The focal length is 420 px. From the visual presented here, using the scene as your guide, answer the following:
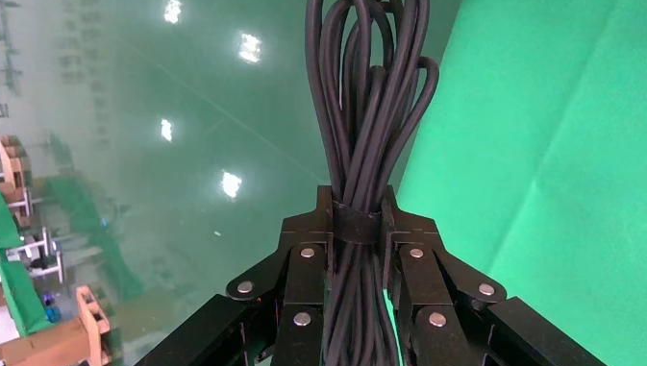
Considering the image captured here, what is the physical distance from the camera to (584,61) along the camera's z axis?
0.973ft

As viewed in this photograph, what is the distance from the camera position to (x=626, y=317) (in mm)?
312

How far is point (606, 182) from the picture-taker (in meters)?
0.302

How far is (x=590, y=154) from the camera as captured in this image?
1.003ft

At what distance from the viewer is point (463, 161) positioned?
376 mm

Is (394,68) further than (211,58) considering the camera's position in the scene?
No

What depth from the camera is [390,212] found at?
14.9cm

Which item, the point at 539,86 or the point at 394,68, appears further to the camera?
the point at 539,86

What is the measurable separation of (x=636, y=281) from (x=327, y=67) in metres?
0.301

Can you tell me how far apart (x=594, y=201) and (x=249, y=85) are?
1.401 feet

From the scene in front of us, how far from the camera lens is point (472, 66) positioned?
1.157 feet

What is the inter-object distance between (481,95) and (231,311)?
0.315 m

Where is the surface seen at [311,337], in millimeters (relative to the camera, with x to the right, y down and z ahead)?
(-2, 33, 87)

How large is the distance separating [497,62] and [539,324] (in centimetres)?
29.2

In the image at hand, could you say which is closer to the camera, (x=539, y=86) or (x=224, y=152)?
(x=539, y=86)

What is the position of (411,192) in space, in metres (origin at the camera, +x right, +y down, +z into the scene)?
(0.090, 0.010, 0.422)

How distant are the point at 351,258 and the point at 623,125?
0.825 feet

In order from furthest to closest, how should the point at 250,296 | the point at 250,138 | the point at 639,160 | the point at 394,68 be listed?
the point at 250,138, the point at 639,160, the point at 394,68, the point at 250,296

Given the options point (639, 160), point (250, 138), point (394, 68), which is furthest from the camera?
point (250, 138)

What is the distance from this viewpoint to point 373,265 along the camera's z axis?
0.155 meters

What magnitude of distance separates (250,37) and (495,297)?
1.688 ft

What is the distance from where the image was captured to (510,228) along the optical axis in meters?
0.359

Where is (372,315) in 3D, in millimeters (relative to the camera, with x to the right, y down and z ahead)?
(18, 49, 154)
